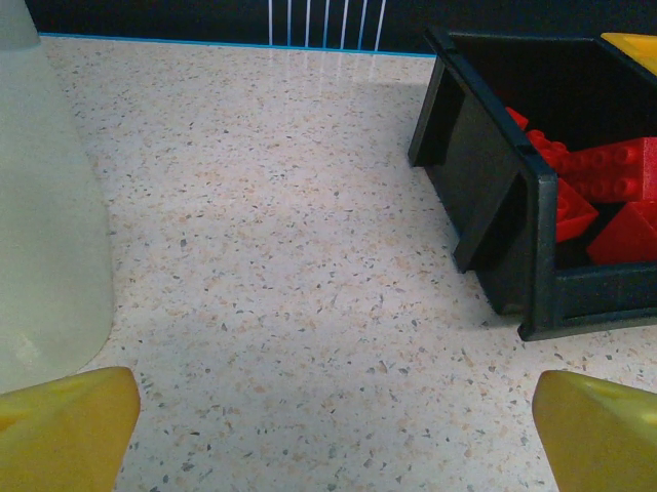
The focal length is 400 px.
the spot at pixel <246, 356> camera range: 175 millimetres
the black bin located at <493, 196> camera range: 180 millimetres
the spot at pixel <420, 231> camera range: 236 millimetres
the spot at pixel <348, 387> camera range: 170 millimetres
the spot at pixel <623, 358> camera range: 191 millimetres
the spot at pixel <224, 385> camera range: 166 millimetres
